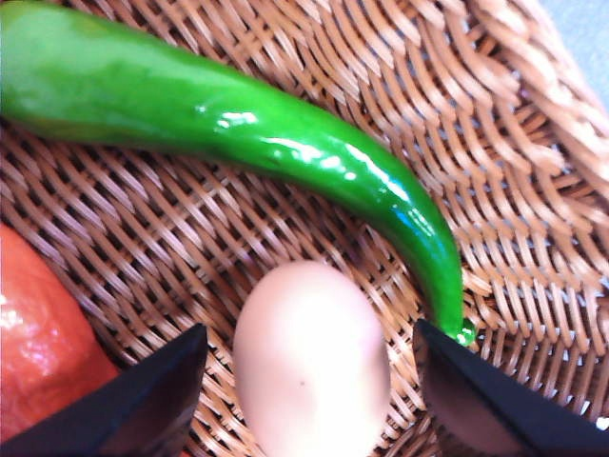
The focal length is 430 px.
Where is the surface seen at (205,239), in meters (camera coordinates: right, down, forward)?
(-0.036, 0.004, 0.138)

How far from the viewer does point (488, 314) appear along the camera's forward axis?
0.530ft

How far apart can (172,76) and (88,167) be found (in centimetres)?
4.7

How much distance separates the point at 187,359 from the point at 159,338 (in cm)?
3.7

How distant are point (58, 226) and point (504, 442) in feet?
0.417

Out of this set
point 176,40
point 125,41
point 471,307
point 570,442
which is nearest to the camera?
point 570,442

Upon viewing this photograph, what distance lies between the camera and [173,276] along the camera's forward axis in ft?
0.448

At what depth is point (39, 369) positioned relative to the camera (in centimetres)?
10.3

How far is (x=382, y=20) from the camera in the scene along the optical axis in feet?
0.361

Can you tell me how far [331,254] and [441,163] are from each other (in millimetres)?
47

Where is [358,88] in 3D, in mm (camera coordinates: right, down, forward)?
(12, -42, 130)

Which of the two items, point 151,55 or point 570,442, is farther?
point 151,55

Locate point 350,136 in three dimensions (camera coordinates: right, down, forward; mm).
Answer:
(9, -24, 114)

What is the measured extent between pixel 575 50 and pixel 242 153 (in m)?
0.137

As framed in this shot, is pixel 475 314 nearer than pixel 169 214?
No

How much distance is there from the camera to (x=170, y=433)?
9.8 centimetres

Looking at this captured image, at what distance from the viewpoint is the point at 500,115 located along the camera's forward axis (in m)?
0.108

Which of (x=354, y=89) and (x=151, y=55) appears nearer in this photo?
(x=151, y=55)

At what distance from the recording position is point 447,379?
0.100m

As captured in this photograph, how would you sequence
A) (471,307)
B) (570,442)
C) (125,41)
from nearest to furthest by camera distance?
1. (570,442)
2. (125,41)
3. (471,307)

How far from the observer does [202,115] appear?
0.103 m

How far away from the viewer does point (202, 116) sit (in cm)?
10.3

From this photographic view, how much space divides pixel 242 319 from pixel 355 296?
0.032m
